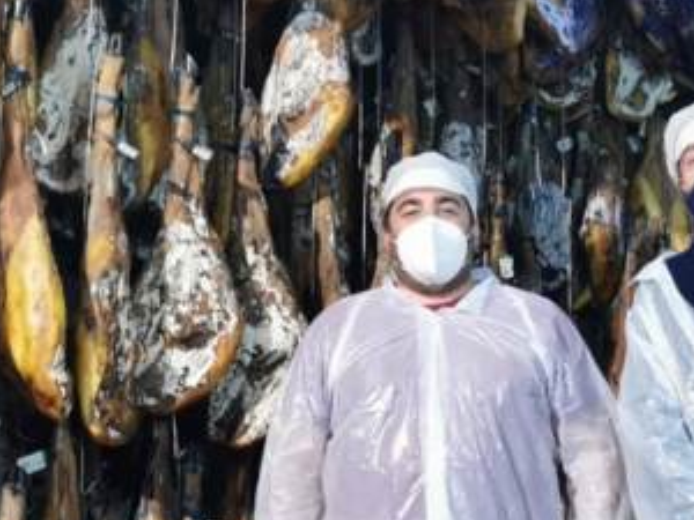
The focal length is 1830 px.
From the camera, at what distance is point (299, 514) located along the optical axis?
387 centimetres

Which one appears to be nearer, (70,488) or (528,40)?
(70,488)

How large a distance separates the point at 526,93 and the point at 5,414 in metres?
1.70

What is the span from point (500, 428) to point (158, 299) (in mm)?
849

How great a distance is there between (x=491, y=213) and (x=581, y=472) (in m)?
1.26

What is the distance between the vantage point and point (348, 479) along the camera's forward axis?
3.79 m

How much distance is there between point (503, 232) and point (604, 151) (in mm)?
369

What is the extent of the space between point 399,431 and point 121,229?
0.79 metres

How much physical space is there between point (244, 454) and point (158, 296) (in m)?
0.53

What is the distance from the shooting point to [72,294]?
4.18 m

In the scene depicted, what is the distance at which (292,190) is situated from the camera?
15.5ft

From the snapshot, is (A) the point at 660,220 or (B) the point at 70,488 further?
(A) the point at 660,220

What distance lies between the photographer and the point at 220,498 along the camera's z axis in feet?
14.6

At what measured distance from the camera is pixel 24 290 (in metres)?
3.88

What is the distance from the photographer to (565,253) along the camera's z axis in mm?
4974

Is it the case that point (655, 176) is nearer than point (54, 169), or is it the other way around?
point (54, 169)

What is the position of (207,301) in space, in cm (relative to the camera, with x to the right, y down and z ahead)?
(-30, 9, 409)

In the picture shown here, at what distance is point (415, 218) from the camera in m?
3.87

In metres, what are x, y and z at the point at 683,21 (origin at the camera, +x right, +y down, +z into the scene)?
(0.89, -0.63, 4.80)

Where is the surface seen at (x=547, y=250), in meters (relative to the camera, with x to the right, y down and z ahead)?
(0.54, -0.03, 4.99)

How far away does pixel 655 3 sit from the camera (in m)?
4.84
